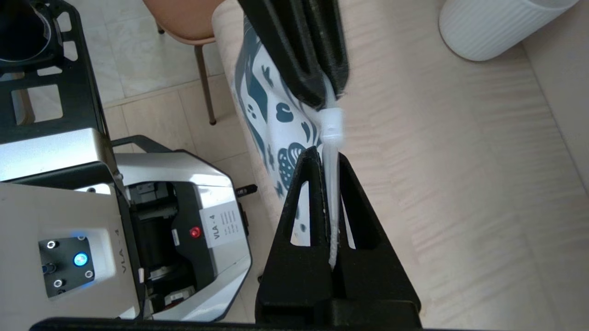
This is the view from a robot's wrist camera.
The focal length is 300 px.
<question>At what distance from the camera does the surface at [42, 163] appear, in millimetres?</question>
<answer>Its depth is about 424 mm.</answer>
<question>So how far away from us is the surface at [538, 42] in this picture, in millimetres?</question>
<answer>359 mm or so.</answer>
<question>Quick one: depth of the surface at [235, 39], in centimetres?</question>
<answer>About 33.7 cm.</answer>
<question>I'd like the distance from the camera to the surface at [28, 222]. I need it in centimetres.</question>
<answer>Estimated at 24.4 cm.</answer>
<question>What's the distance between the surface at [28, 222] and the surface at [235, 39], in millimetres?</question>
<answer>About 262 mm.</answer>
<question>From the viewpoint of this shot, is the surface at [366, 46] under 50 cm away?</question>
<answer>yes</answer>
